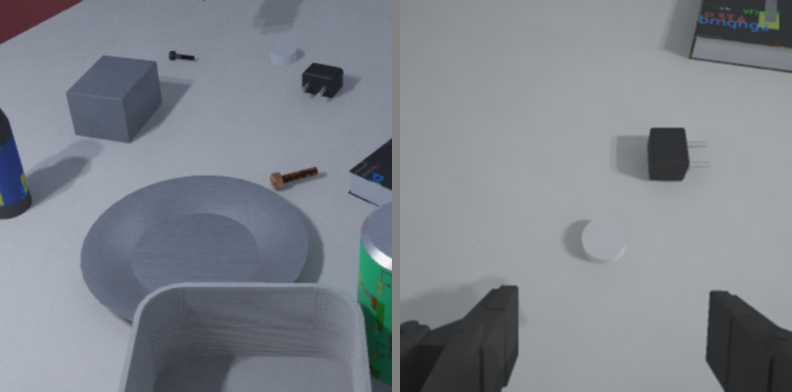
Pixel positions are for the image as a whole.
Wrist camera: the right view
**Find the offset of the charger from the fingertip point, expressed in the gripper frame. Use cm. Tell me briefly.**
5.1 centimeters to the right, 6.5 centimeters up and 12.1 centimeters forward from the fingertips.

